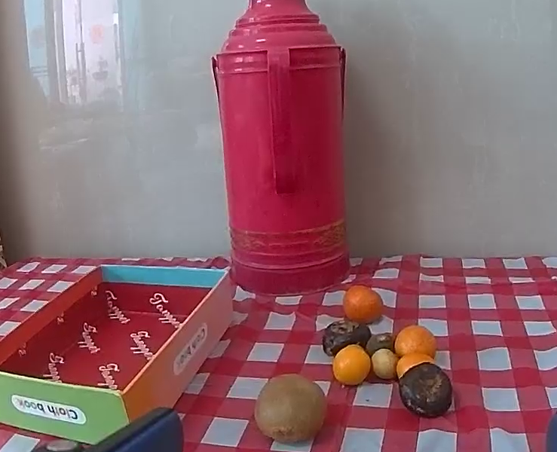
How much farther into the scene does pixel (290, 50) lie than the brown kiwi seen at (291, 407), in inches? 6.8 in farther.
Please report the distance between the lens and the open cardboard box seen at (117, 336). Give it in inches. 22.9 in, roughly.
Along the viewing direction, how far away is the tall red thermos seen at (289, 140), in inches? Maybe 23.6 in.
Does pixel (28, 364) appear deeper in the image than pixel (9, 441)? Yes
